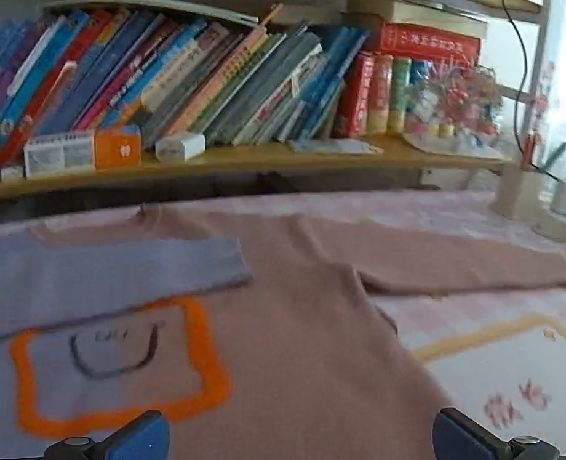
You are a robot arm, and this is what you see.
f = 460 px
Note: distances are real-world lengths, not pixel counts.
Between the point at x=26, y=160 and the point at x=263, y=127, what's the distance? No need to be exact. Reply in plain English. Close to 317 millimeters.
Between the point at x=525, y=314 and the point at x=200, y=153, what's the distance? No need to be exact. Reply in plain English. Close to 422 millimeters.
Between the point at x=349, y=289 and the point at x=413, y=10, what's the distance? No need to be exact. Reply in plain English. Close to 483 millimeters.
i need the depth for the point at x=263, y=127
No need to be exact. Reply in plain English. The depth is 635 millimeters.
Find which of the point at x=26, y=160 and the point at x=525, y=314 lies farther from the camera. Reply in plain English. The point at x=26, y=160 is further.
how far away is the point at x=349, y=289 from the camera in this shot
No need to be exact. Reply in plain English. It's 364 millimeters away.
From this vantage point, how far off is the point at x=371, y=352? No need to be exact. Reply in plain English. The camera is 295 millimeters from the point at x=371, y=352.
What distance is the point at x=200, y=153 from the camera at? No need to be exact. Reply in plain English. Somewhere near 582 millimeters.
